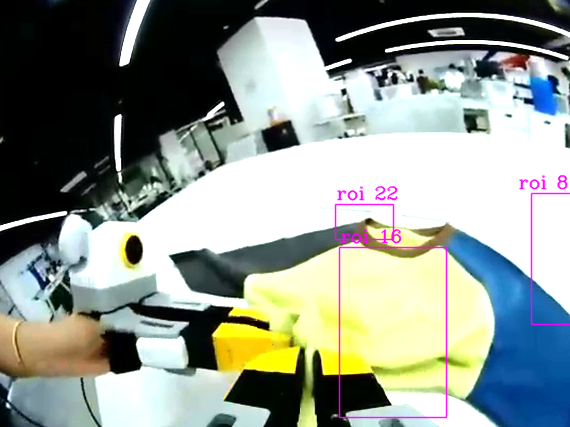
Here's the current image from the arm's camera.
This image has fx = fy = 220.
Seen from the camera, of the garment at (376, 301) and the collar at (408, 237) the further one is the collar.
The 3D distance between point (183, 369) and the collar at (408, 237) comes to 27.8 centimeters.
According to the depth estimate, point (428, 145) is 58.1 centimeters from the camera.
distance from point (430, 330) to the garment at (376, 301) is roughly 6.2 centimeters
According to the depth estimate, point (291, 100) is 253.9 centimeters from the camera.
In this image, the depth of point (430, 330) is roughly 12.9 centimeters.
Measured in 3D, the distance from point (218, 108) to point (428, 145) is 541.2 centimeters.
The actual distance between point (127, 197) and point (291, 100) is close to 422.1 centimeters.
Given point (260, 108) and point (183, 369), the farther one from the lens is point (260, 108).
